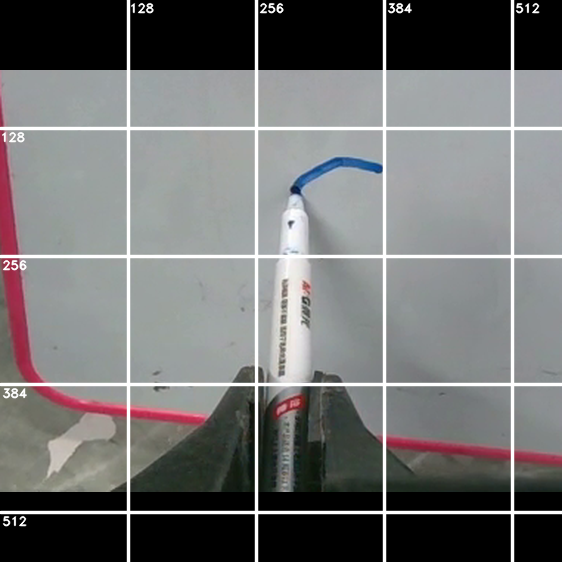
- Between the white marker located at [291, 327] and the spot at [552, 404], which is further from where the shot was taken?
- That would be the spot at [552, 404].
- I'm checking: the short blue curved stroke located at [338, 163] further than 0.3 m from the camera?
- Nope
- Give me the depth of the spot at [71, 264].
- Looks like 0.211 m.
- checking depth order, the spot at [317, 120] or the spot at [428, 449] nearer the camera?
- That's the spot at [317, 120].
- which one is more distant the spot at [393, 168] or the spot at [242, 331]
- I think the spot at [242, 331].
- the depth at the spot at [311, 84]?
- I'd say 0.173 m.
